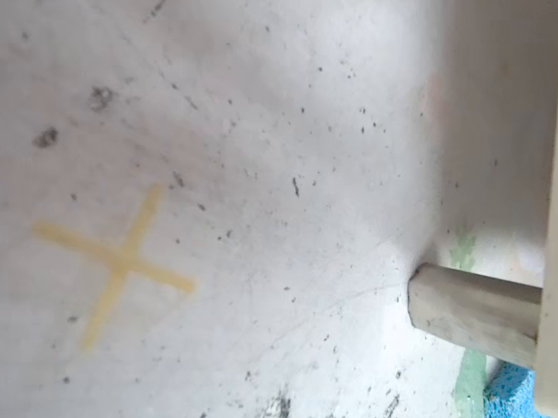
- What's the camera's distance to pixel column 325, row 322? Reply in plain English.
- 14.0 cm, roughly.
- Pixel column 134, row 333 — depth? Reply in plain English.
- That's 10.4 cm.
- Range to pixel column 245, row 29? Reply in plain English.
- It's about 11.4 cm away.
- Estimate depth: pixel column 322, row 359. Reply in plain English.
- Maybe 14.0 cm.
- What's the distance from my viewpoint to pixel column 169, row 324? Reply in plain English.
- The depth is 10.8 cm.
- Depth-wise, how much farther is pixel column 274, row 11 than pixel column 104, row 98? Reply in plain English.
- 2.3 cm behind.
- Roughly how far is pixel column 274, row 11 from pixel column 169, row 324 in the actual scene? Reply in plain English.
- Around 7.2 cm.
